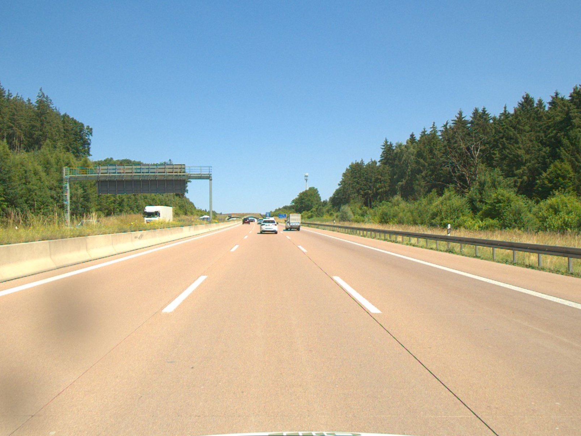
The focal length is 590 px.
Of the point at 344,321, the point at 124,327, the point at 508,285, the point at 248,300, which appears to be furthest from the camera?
the point at 508,285

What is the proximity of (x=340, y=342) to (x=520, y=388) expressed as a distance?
2.35 m

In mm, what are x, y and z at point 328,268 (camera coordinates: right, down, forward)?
(1175, 1483, 18072)

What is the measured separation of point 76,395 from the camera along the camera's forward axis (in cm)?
512

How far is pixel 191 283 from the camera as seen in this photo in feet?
45.1

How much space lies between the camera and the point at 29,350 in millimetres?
6703

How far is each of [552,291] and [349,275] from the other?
17.0 ft

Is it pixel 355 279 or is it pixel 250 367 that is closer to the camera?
pixel 250 367

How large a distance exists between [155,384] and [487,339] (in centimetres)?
436

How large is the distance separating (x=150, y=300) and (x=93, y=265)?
8.73m

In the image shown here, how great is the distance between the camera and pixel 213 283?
13.8m

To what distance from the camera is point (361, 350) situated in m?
6.91

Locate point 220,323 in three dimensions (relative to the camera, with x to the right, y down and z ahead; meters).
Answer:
(-1.04, 1.48, 8.67)

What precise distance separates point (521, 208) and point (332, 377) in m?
69.3

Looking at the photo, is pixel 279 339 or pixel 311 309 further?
pixel 311 309

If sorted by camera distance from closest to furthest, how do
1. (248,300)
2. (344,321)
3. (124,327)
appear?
(124,327) < (344,321) < (248,300)

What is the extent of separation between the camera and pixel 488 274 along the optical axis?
16.8m

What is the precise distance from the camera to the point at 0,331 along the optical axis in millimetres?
7920

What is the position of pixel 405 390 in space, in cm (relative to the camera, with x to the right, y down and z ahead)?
(104, 149, 532)

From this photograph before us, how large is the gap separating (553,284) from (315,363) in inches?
396

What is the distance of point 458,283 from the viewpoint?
14.1 meters

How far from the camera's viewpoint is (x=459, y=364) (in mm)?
6249
